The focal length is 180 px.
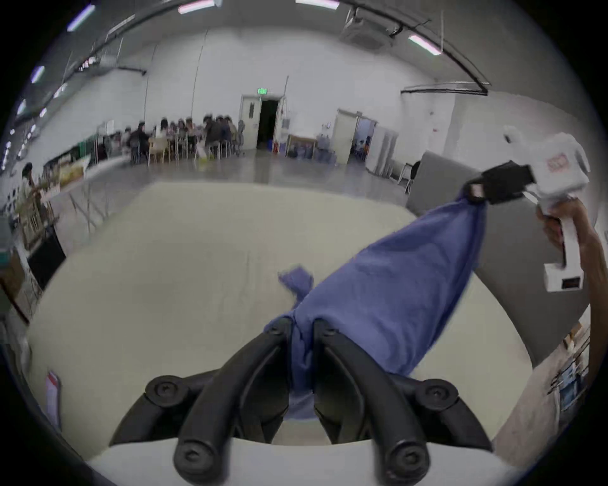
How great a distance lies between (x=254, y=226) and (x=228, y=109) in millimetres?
7023

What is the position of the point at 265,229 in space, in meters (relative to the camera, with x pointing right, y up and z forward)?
(-0.152, 0.054, 0.689)

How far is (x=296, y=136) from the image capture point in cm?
566.3

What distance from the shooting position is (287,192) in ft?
3.532

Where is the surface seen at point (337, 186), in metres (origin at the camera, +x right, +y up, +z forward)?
(0.712, 1.236, 3.687)

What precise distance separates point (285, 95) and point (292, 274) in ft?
23.243

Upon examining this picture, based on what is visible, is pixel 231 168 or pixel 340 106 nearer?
pixel 231 168

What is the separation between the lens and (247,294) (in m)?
0.431

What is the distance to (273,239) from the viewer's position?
2.126 feet

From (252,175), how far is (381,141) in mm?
5021

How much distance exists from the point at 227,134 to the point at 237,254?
15.991ft

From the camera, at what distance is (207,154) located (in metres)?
3.754

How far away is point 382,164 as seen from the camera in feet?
19.319

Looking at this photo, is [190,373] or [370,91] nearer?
[190,373]

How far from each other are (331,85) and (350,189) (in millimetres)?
4826

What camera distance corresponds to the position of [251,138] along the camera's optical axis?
587.8 cm

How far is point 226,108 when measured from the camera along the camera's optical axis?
4.969 m

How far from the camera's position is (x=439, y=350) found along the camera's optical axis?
34.1cm

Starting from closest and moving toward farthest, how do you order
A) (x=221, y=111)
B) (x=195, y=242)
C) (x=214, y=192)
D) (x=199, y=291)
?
(x=199, y=291)
(x=195, y=242)
(x=214, y=192)
(x=221, y=111)

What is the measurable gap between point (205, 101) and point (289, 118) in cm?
331.3

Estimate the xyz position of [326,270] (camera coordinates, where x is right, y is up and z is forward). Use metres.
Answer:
(0.069, -0.084, 0.554)

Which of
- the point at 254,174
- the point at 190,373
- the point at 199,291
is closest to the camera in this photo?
the point at 190,373

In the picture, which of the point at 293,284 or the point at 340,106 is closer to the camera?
the point at 293,284
